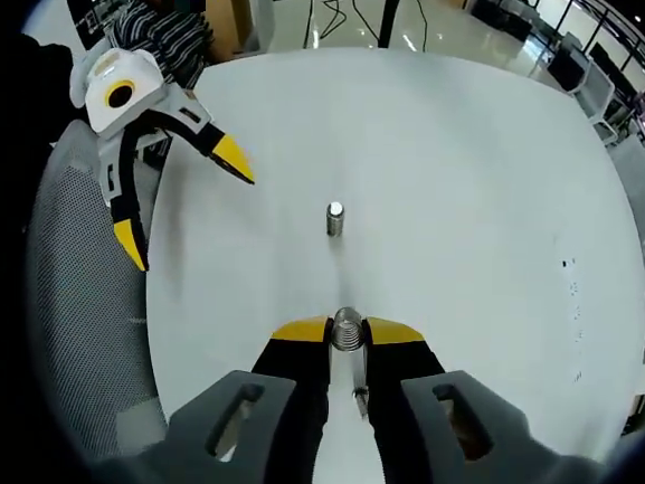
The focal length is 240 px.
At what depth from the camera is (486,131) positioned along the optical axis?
0.959ft

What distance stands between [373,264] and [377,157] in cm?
13.6

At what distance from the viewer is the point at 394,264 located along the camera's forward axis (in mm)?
233

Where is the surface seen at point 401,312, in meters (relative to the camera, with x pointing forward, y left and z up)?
(0.217, -0.077, -0.071)

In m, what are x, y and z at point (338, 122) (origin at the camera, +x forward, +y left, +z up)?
(0.295, -0.020, 0.163)

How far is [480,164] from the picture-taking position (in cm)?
27.4

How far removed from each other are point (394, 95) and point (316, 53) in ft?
0.629

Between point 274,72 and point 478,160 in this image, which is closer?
point 478,160

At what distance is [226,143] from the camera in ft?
0.573

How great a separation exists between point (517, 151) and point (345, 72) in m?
0.334

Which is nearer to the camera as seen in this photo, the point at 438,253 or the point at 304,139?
the point at 438,253

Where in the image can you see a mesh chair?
(84, 337)

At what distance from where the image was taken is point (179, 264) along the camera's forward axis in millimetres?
234

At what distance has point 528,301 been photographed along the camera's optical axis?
21.1 centimetres

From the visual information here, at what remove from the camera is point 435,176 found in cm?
26.8

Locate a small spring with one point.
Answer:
(350,329)

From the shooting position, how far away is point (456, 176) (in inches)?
10.55

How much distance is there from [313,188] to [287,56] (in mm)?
318

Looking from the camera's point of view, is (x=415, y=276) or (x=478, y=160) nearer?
(x=415, y=276)
